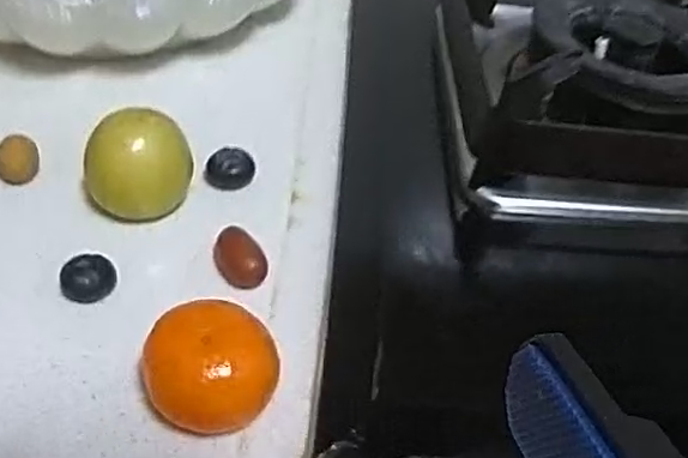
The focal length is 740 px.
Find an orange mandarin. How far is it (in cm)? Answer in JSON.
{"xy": [211, 366], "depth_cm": 22.2}
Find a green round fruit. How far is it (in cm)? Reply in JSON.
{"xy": [139, 164], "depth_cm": 30.5}
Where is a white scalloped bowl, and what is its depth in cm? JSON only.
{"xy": [37, 12], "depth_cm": 37.9}
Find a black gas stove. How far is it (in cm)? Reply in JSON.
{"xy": [637, 84], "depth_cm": 32.1}
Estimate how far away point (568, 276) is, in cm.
28.2
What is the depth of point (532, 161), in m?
0.299
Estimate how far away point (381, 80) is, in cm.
41.1
